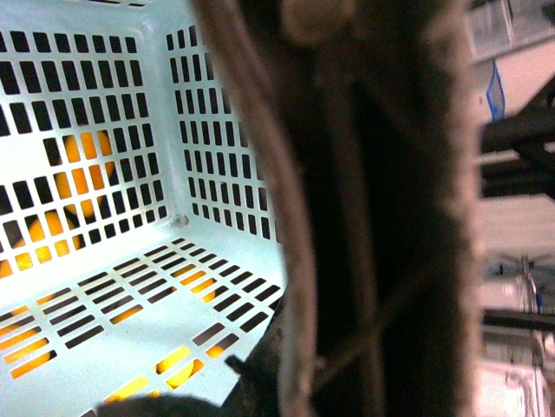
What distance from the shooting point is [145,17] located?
0.913 ft

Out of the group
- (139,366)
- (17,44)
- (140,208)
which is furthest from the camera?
(140,208)

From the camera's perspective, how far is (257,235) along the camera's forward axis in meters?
0.314

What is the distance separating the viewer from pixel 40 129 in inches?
10.11

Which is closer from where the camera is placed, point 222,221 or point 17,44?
point 17,44

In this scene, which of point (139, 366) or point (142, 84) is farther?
point (142, 84)

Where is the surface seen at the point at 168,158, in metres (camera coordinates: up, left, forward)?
(0.053, 0.105, 0.335)

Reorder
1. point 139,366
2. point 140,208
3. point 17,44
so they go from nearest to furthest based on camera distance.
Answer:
point 139,366 → point 17,44 → point 140,208

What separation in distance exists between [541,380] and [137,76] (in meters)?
0.326

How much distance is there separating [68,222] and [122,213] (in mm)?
45

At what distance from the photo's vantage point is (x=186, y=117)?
309 millimetres

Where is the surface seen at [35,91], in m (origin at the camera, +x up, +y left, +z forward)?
(0.088, 0.175, 0.249)

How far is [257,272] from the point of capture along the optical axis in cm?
28.9

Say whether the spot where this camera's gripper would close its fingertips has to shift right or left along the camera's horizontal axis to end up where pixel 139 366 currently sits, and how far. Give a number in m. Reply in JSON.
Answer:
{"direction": "left", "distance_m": 0.036}

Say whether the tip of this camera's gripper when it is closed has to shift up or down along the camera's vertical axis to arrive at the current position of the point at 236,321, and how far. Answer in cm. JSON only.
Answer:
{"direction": "down", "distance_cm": 5.7}

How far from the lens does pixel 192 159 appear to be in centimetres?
32.6

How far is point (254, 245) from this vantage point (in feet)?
1.013

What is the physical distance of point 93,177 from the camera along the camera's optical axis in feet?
0.965

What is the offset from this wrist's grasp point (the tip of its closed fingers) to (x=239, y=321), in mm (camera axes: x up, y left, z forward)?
(-57, 36, 147)

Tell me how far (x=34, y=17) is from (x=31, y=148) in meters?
0.090

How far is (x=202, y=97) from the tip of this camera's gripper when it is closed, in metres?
0.234

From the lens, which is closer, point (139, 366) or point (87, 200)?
point (139, 366)

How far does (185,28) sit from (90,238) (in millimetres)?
194

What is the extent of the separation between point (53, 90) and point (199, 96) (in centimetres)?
10.8

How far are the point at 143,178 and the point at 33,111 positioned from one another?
0.332 ft

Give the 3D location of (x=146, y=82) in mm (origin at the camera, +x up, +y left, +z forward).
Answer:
(115, 115, 304)

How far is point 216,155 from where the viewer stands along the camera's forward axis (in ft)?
1.008
